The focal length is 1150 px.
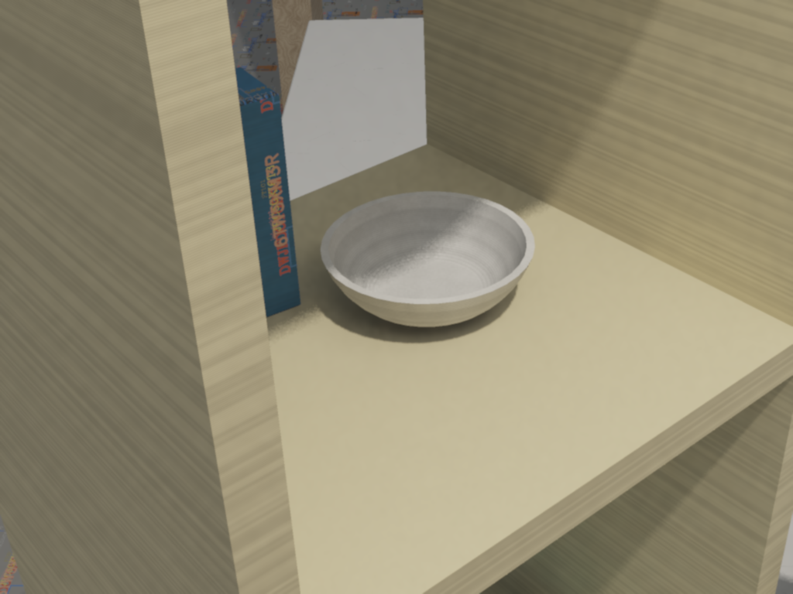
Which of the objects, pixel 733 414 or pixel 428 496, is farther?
pixel 733 414

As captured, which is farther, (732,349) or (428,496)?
(732,349)

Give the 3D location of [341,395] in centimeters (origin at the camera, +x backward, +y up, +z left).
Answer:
(-39.7, -3.4, 1.9)

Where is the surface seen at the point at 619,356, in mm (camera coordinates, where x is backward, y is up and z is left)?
(-410, -21, -79)

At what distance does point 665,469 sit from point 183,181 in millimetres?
350

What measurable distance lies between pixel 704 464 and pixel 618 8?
194 millimetres

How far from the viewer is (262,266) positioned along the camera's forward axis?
1.392ft

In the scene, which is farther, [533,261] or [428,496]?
[533,261]

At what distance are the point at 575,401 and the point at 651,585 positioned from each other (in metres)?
0.200

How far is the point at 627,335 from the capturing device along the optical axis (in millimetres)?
420

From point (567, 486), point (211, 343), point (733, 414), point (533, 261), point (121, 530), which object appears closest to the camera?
point (211, 343)

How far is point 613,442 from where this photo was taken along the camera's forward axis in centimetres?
37.2

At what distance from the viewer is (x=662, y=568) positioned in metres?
0.538

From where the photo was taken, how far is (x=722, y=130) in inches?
16.15

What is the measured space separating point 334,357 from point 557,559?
0.816 feet

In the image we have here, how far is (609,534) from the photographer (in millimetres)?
561

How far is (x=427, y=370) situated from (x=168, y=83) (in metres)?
0.222

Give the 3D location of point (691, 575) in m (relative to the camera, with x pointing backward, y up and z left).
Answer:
(-0.523, -0.127, -0.134)

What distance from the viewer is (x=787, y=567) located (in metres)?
0.709

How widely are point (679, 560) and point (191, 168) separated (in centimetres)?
38.4

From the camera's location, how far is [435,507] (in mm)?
351

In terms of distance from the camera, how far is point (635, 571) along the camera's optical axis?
55.6cm

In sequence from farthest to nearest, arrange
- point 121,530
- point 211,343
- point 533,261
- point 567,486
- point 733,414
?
point 533,261 > point 733,414 > point 567,486 > point 121,530 > point 211,343
